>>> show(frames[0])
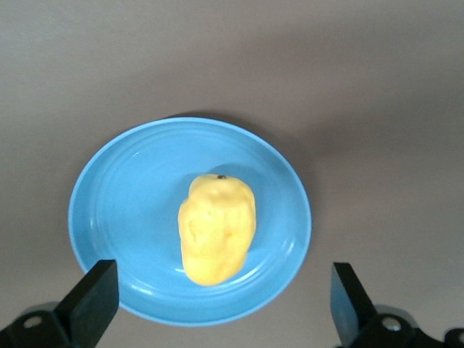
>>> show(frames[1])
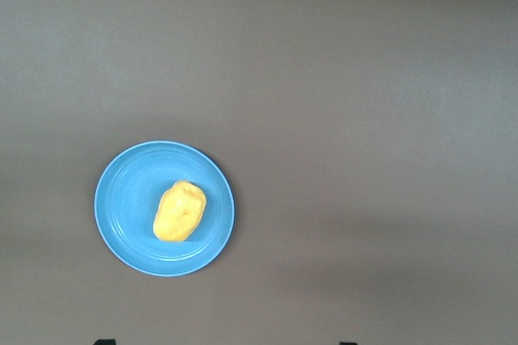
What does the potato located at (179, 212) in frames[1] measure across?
about 6.0 cm
